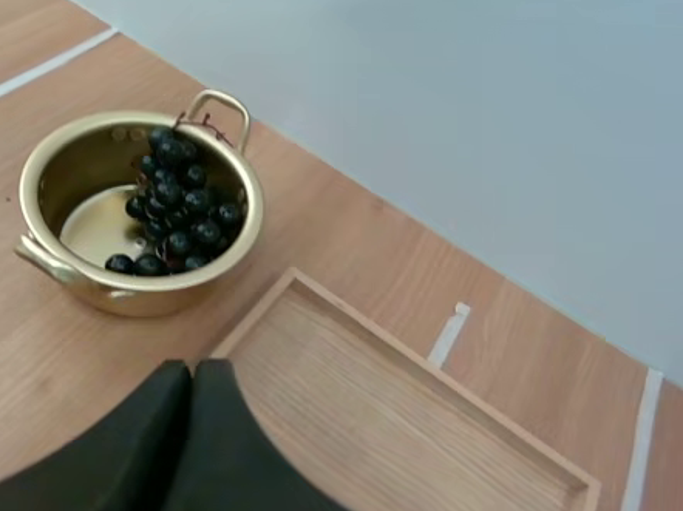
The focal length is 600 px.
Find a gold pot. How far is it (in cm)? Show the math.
Location: (79, 175)
Edges: (116, 112), (162, 313)
Span in pixels = sqrt((162 - 116)^2 + (313 - 112)^2) = 206 px
Actual span: about 15.5 cm
Distance from the camera = focal length * actual span / span in pixels = 600 * 15.5 / 206 = 45.1 cm
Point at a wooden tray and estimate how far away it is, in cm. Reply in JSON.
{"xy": [484, 507], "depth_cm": 39.1}
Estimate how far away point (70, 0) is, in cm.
66.0
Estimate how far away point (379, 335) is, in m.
0.441
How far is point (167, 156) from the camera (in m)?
0.433
